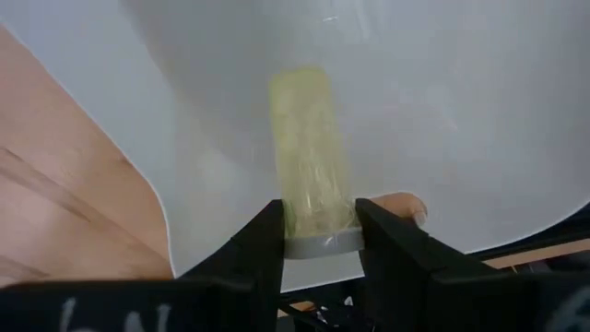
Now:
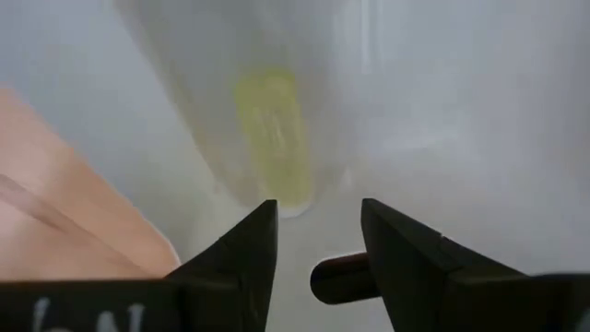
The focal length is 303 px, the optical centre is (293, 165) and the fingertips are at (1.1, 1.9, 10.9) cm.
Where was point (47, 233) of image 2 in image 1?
[77, 224]
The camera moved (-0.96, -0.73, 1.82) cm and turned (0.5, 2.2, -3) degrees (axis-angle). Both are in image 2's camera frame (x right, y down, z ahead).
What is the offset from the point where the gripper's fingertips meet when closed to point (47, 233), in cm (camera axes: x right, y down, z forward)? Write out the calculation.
Match in image 1: (77, 224)
Lens distortion: small
Corrected for the turn = (77, 224) rotated by (-0.5, -2.2, 3) degrees = (56, 216)
Parallax in y = 216 - 233 = -17 px
Pixels from centre = 216 - 165 = 51 px
Depth = (focal length · move down - pixels from centre · move ahead) / parallax = (303 · (-0.73) - 51 · 1.82) / (-17) = (-221.19 - 92.82) / (-17) = -314.01 / (-17) = 18.5 cm
Right of the camera ≈ -15.3 cm
Down from the camera ≈ 4.2 cm
From the fingertips = (right, down, depth) - fingertips = (-15.3, 4.2, 18.5) - (1.1, 1.9, 10.9) = (-16.4, 2.3, 7.6) cm
Between the fingers? no
